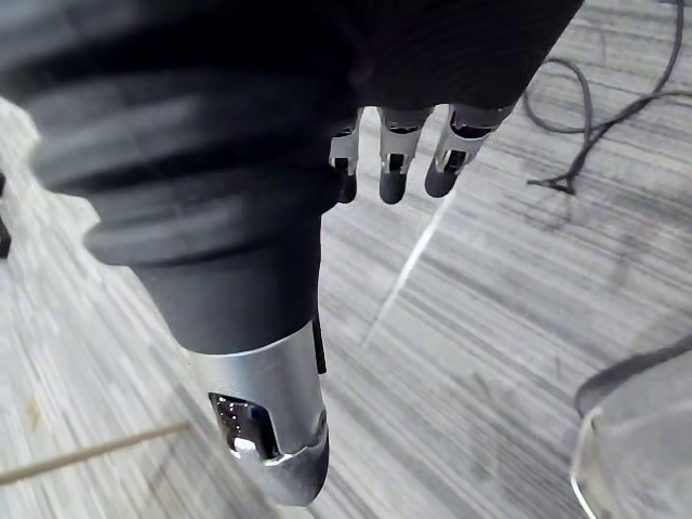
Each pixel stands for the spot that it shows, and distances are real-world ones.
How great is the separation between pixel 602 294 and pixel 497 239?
146mm

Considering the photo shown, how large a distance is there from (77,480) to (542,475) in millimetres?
1445

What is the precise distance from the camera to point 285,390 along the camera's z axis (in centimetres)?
7.3

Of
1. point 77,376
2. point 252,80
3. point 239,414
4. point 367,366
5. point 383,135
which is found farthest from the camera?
point 77,376

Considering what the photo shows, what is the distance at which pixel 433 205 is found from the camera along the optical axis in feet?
1.82

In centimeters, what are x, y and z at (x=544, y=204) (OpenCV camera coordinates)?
(29.2, -9.3, 46.8)

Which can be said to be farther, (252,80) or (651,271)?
(651,271)

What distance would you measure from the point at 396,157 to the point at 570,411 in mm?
448

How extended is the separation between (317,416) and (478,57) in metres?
0.09

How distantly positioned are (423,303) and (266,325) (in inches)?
20.03

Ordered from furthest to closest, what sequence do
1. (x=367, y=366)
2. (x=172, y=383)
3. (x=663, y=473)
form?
1. (x=172, y=383)
2. (x=367, y=366)
3. (x=663, y=473)

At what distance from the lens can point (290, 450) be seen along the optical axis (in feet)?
0.26

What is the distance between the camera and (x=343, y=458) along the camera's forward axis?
1.957 ft

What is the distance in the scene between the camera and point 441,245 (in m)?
0.54

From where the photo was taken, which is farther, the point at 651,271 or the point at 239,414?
the point at 651,271

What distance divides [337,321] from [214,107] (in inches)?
23.67

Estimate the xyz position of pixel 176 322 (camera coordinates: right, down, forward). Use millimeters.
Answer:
(-31, 10, 64)

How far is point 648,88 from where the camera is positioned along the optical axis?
41.6 centimetres

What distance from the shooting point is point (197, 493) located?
793 millimetres

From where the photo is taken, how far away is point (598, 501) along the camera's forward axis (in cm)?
40.0

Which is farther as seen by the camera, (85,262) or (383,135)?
(85,262)

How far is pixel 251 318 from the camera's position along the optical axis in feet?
0.20

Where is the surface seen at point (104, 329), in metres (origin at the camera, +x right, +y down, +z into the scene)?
(-0.810, 0.203, 1.133)
